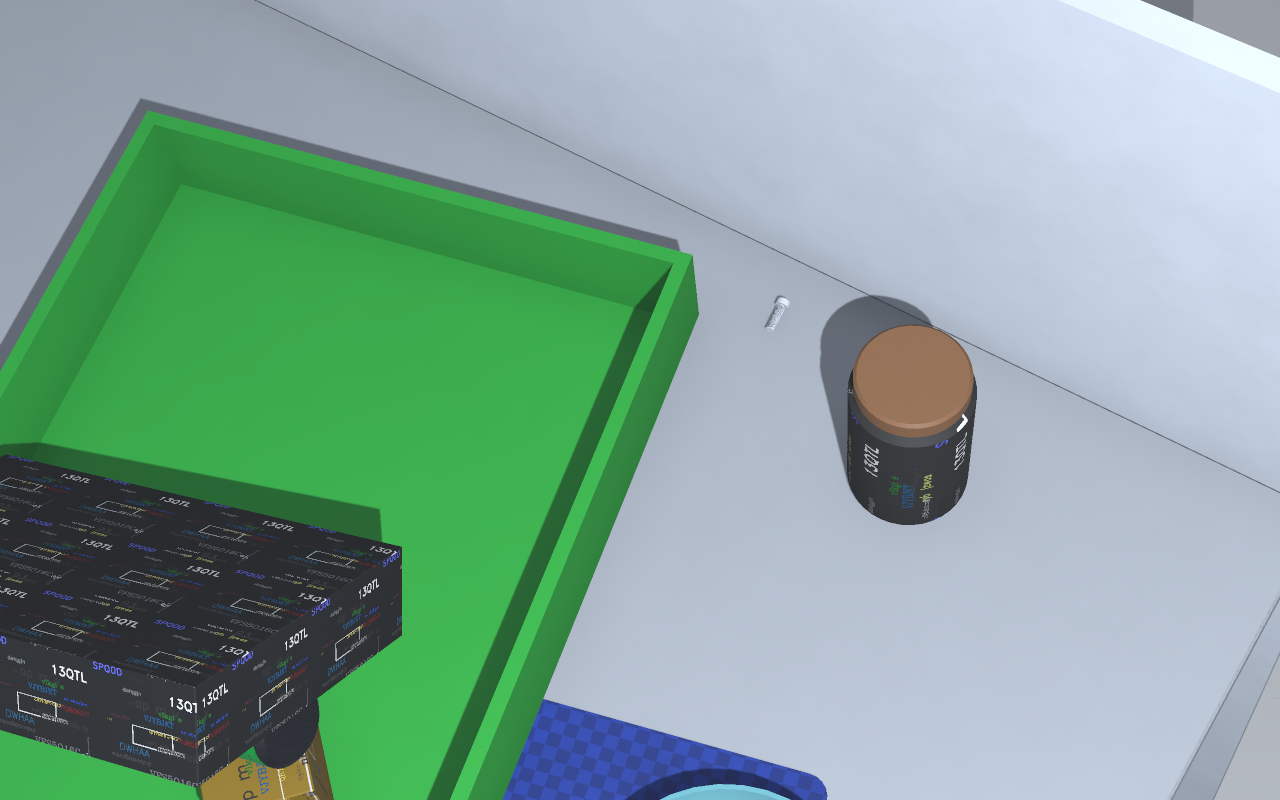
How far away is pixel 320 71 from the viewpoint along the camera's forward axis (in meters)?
1.622

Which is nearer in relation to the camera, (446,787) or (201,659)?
(201,659)

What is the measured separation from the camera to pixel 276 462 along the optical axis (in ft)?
4.794

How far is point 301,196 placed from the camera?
1529mm

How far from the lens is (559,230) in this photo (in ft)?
4.745

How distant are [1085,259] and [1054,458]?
163 millimetres

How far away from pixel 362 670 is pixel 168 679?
283 mm

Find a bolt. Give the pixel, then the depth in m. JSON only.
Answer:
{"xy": [778, 312], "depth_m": 1.483}

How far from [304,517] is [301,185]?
237 millimetres

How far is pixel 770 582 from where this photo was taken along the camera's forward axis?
1395mm

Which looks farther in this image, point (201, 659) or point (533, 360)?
point (533, 360)

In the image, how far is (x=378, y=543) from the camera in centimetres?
127.8

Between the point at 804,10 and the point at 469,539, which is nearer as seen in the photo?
the point at 804,10

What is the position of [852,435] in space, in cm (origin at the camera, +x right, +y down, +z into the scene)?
(13.0, 2.2, 134.7)

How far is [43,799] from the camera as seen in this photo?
53.50 inches

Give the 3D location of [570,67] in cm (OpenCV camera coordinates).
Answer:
(-4.7, -22.3, 147.6)

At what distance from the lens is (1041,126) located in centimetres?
123.1

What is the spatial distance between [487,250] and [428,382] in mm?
100
